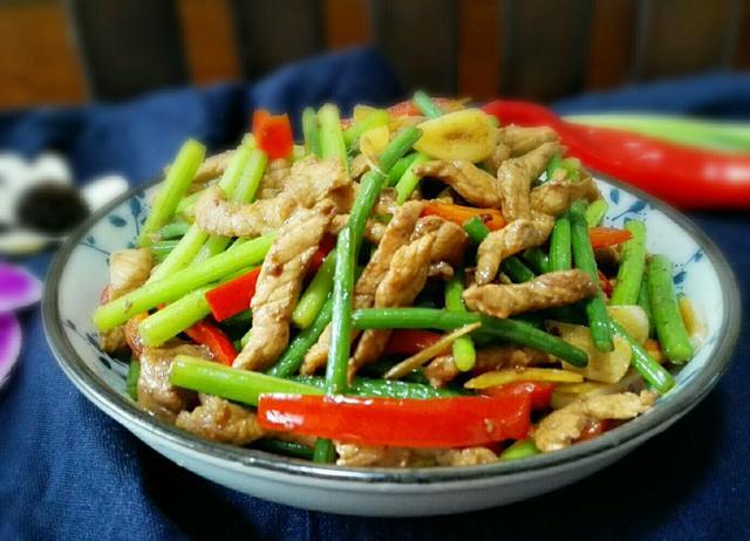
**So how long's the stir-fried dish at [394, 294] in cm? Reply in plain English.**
The true length of the stir-fried dish at [394, 294], not its pixel size, is 18.5 centimetres.

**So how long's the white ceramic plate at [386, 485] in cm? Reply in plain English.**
The true length of the white ceramic plate at [386, 485], not its pixel size, is 18.3 centimetres.

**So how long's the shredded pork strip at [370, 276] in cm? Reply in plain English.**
The true length of the shredded pork strip at [370, 276], not its pixel size, is 6.4 centimetres.

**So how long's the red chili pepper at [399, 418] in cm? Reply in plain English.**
The true length of the red chili pepper at [399, 418], not its pixel size, is 7.7 centimetres.

